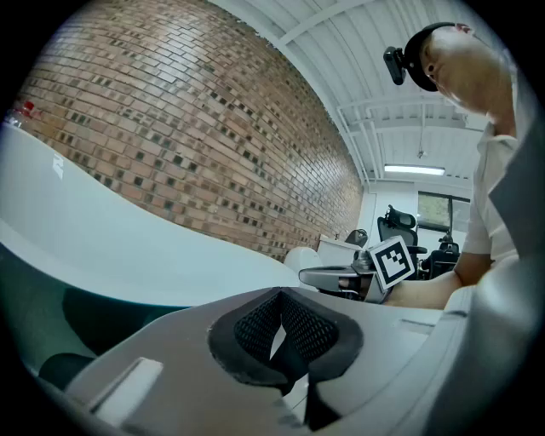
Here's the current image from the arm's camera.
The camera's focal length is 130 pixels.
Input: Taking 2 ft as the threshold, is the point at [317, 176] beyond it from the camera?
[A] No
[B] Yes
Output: [B]
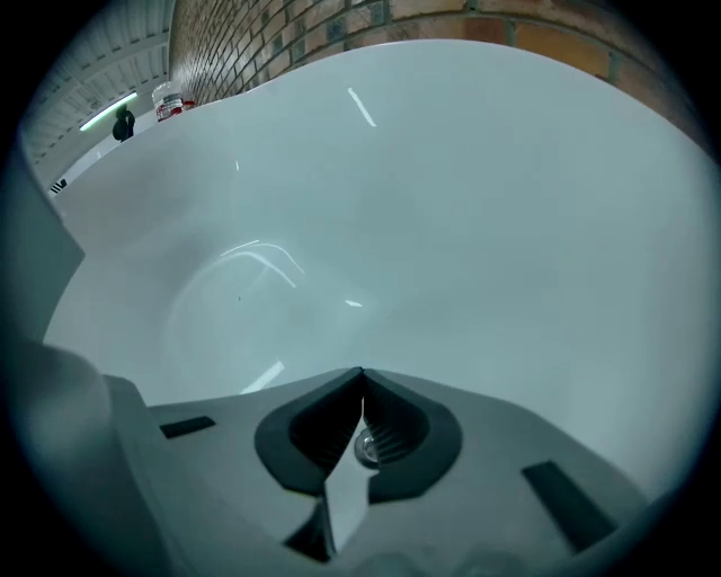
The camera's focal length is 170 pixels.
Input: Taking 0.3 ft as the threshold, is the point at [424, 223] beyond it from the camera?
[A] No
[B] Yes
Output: [B]
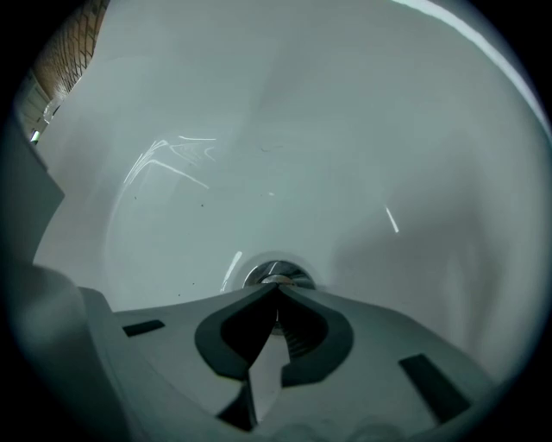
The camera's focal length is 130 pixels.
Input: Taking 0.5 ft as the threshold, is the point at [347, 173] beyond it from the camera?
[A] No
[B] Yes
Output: [A]
